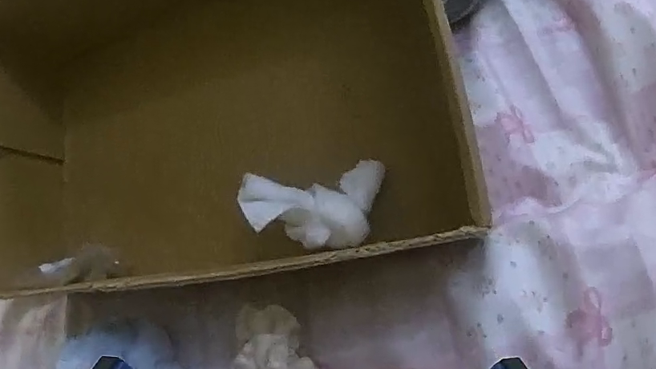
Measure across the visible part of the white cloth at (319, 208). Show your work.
Physical size: about 6.5 cm
Edges: (244, 217), (373, 202)
Size in the image = sqrt((373 - 244)^2 + (217 - 202)^2) = 130 px
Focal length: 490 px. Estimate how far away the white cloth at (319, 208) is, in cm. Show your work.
Distance from the camera = focal length * physical size / size in the image = 490 * 6.5 / 130 = 24.5 cm
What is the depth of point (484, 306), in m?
0.20
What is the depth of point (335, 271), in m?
0.24
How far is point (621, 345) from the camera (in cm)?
17.4
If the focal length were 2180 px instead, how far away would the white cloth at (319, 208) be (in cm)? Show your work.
Distance from the camera = focal length * physical size / size in the image = 2180 * 6.5 / 130 = 109.0 cm
